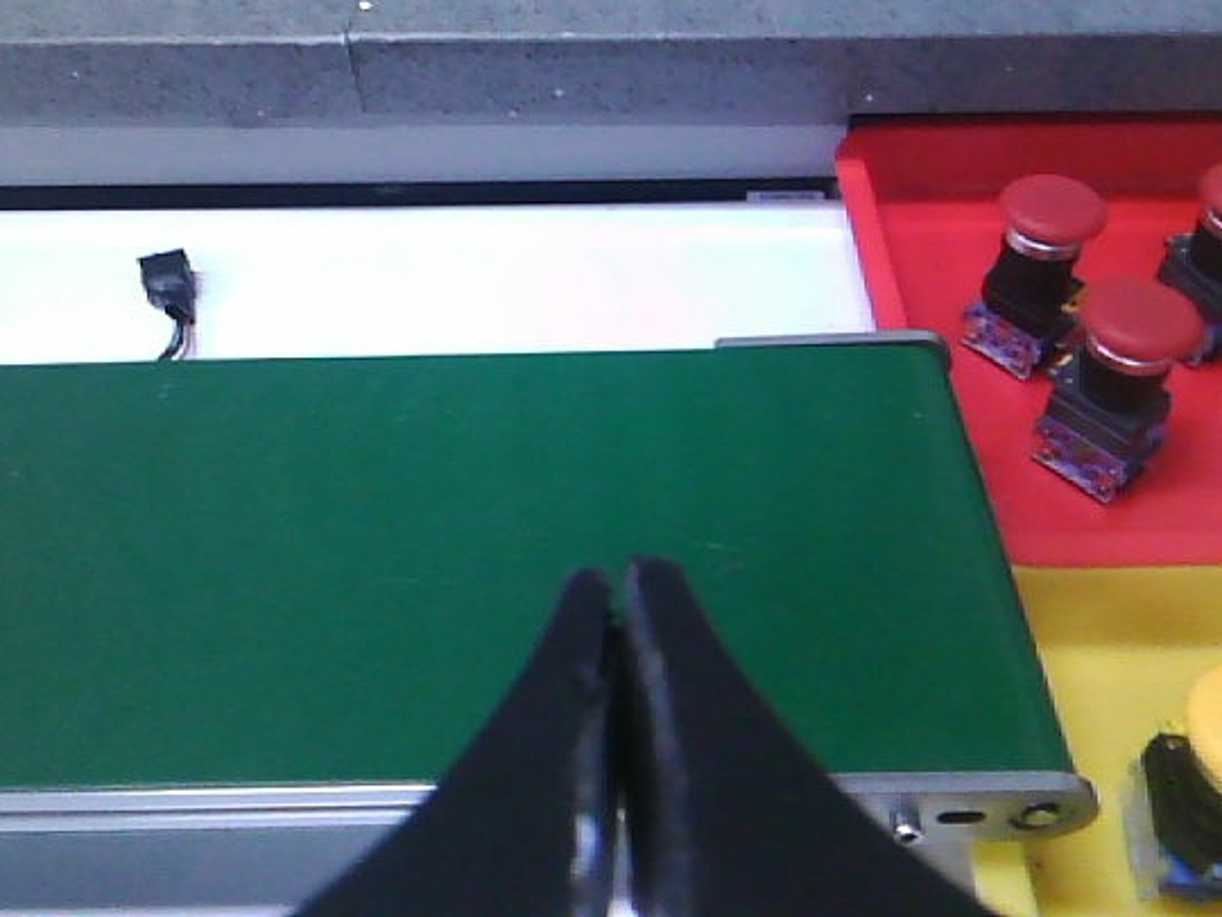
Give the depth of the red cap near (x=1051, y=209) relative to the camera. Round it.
~0.41 m.
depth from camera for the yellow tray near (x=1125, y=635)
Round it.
~0.36 m.
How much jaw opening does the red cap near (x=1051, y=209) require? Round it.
~0.04 m.
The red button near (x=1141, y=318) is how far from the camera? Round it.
~0.37 m.
